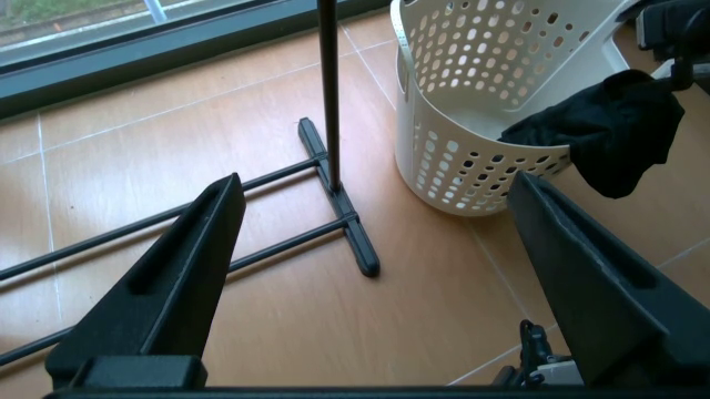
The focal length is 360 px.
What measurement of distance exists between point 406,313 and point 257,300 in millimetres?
288

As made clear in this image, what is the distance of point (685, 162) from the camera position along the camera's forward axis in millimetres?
880

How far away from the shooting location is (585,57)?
676 millimetres

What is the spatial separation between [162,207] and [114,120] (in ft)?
0.919

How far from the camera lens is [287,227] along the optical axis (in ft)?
2.525

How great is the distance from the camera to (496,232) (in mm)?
784

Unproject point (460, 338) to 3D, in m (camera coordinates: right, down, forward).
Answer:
(0.203, 0.262, 0.679)

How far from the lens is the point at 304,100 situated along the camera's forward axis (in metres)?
0.919

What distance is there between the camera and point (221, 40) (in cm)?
92.6

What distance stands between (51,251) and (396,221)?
71.7cm

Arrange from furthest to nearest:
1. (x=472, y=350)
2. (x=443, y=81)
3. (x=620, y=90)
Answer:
(x=443, y=81), (x=472, y=350), (x=620, y=90)

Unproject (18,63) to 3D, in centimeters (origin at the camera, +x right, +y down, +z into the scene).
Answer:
(-79.6, -32.3, 85.2)

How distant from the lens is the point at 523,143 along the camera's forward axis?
66.7 centimetres

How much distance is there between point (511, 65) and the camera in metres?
0.798

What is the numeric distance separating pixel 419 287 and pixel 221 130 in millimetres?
586

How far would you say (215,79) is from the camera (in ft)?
3.057

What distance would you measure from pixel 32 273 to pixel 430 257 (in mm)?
805

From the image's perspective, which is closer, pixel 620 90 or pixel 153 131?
pixel 620 90

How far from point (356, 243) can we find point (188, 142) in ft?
1.549

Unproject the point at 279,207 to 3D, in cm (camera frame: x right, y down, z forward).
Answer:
(-16.1, 1.8, 78.9)

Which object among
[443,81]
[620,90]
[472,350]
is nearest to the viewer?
[620,90]

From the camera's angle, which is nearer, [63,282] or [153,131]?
[63,282]
